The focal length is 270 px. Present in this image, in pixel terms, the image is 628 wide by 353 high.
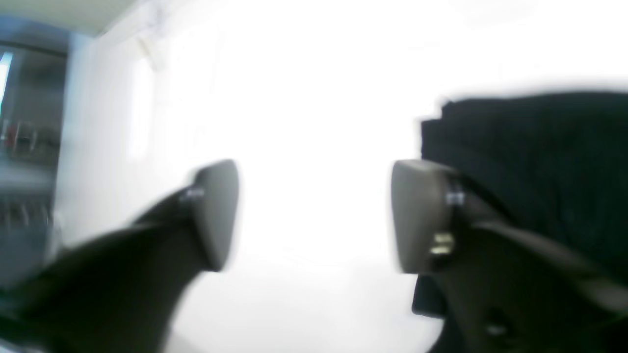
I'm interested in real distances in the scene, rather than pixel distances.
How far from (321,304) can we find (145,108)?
0.63m

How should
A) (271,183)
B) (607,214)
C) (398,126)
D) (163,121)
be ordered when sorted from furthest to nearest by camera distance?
(163,121) → (271,183) → (398,126) → (607,214)

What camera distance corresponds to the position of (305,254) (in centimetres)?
31.7

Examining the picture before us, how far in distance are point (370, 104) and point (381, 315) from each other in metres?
0.21

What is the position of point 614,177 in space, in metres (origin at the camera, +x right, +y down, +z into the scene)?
(0.184, -0.001, 0.163)

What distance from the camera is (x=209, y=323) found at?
1.412ft

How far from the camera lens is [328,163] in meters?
0.30

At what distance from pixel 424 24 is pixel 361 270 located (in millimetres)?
241

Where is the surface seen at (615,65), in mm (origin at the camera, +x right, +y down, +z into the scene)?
(187, -72, 164)

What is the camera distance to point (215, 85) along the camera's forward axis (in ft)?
1.50

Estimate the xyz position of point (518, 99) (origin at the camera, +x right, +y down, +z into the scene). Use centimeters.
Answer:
(14.6, -5.9, 19.4)

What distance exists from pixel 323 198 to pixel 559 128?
0.691ft

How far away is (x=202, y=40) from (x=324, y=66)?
0.31 meters

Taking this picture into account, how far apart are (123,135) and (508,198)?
0.85 metres

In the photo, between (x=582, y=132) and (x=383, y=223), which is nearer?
(x=582, y=132)

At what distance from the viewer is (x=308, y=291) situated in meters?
0.31

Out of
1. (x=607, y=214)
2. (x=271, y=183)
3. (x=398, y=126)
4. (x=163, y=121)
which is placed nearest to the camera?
(x=607, y=214)

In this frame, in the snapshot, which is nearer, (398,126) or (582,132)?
(582,132)

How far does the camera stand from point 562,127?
17.8 cm

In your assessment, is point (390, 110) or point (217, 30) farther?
point (217, 30)

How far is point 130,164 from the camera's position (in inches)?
26.70

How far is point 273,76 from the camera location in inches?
14.32

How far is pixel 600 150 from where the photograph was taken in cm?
16.6
